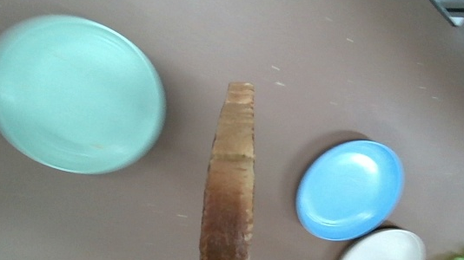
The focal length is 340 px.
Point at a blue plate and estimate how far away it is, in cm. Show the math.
Position in the image: (349, 191)
Opposite edges: (309, 231), (390, 149)
Size in the image = √((390 - 309)² + (231 - 149)²) = 115 px
True size ≈ 20.0 cm
Distance = focal length · true size / size in the image = 340 · 20.0 / 115 = 59.1 cm
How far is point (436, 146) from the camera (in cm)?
62.5
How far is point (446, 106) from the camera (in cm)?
59.3
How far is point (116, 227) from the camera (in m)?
0.534
